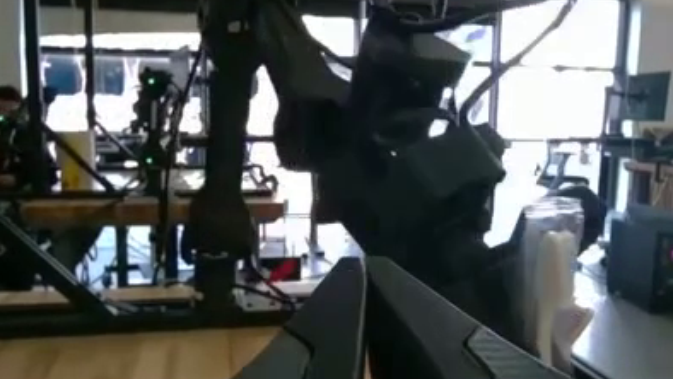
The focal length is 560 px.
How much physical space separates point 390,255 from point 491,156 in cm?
7.6

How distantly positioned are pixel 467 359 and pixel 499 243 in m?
0.231

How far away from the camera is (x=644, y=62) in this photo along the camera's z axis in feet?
14.983

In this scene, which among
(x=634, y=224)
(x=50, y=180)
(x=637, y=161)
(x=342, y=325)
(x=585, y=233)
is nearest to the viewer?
(x=342, y=325)

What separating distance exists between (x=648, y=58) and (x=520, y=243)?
503.0 cm

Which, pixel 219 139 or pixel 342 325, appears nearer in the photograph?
pixel 342 325

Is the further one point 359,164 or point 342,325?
point 359,164

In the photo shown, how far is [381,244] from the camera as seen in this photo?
1.034ft

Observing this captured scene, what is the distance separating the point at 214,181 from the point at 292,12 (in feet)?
0.758

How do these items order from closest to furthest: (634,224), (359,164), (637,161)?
1. (359,164)
2. (634,224)
3. (637,161)

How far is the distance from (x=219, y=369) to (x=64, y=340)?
205 millimetres

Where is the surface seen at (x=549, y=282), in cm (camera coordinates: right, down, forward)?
(10.0, 4.4, 26.4)

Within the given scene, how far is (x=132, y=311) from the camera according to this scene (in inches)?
26.70

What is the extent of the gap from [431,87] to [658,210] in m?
3.644

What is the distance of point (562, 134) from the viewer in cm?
475.2

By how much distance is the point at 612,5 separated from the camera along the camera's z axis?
4739 mm

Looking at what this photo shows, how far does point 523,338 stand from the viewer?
26.1 cm

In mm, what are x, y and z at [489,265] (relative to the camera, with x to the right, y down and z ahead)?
(76, 38, 278)

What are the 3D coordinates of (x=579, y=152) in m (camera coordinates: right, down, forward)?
(2.020, -0.305, 4.655)

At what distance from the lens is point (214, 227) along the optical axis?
66.7 centimetres

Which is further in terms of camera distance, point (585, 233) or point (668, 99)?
point (668, 99)

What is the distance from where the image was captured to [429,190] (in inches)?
11.18

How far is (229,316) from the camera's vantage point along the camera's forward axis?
703 mm
